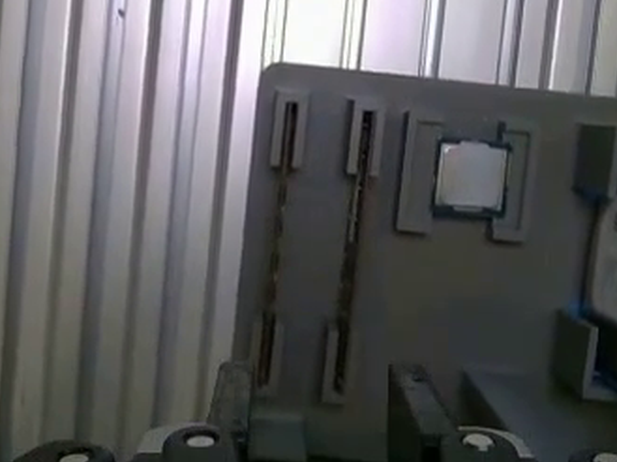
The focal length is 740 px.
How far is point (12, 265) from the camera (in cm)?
37.4
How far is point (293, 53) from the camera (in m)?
0.37
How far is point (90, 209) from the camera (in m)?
0.37
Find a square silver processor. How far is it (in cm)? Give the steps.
Position in the image: (469, 175)
Opposite edges: (468, 213), (475, 142)
Size in pixels = √((475 - 468)² + (213 - 142)²) = 71 px
Physical size ≈ 3.4 cm
Distance = focal length · physical size / size in pixels = 740 · 3.4 / 71 = 35.4 cm
